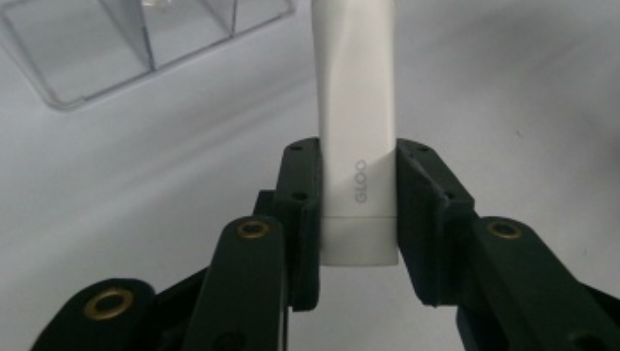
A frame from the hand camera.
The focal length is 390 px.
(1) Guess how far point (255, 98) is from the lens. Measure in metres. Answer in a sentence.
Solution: In this image, the depth of point (255, 98) is roughly 0.186 m.
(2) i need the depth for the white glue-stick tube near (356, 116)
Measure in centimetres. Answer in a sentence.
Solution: In this image, the depth of the white glue-stick tube near (356, 116) is roughly 8.8 cm.
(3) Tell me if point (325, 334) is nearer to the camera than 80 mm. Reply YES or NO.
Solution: NO.
